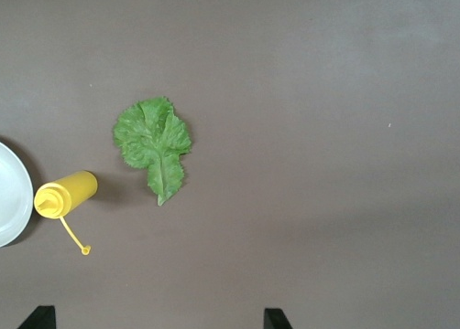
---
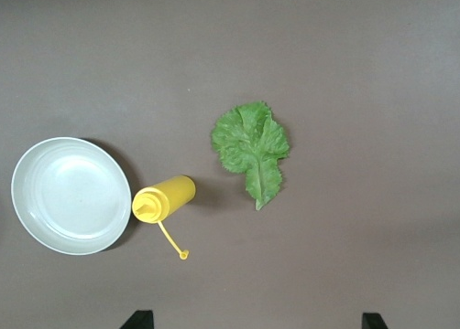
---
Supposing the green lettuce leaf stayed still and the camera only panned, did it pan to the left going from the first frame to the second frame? yes
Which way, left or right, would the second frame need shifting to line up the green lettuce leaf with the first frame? left
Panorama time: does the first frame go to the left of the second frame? no
